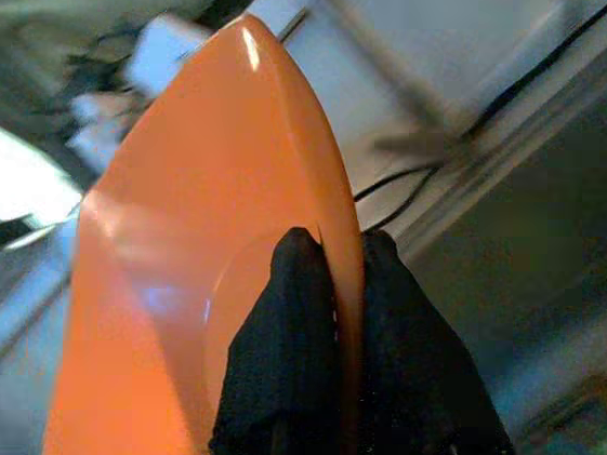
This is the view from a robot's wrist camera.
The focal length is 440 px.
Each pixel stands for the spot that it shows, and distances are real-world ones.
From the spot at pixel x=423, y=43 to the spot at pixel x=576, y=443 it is 35.5 cm.
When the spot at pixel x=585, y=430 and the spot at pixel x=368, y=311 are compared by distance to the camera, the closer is the spot at pixel x=368, y=311.
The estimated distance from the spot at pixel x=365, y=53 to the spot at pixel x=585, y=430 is 34.2 cm.
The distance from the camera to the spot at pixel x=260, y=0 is 36.2 cm.
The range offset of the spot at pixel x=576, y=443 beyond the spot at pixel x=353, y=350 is 25.0 cm.
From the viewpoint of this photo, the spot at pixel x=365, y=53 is 36.9 cm away.
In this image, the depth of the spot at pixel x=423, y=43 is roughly 40.5 cm.
